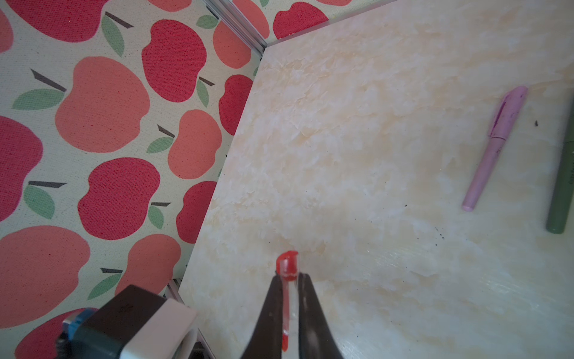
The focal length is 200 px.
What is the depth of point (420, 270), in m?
0.237
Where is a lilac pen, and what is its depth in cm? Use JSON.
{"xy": [513, 101], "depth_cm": 21.8}
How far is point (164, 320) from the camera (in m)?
0.105
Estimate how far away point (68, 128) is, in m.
0.395
